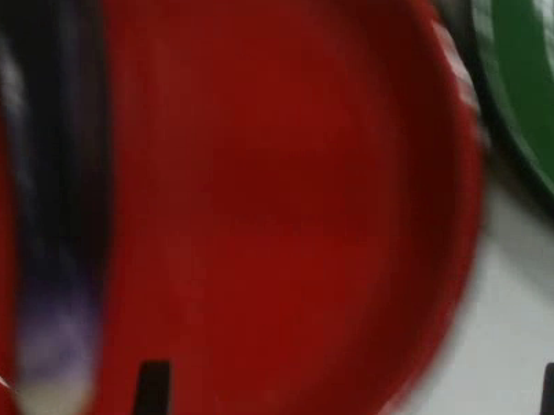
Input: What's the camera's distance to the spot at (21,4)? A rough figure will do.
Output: 30 centimeters
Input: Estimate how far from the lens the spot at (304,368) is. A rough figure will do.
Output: 31 centimeters
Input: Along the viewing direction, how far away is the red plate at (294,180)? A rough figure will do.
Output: 32 centimeters
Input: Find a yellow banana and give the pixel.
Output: The camera can't see the yellow banana from here.
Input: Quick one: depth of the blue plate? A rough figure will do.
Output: I don't see any blue plate in this image.
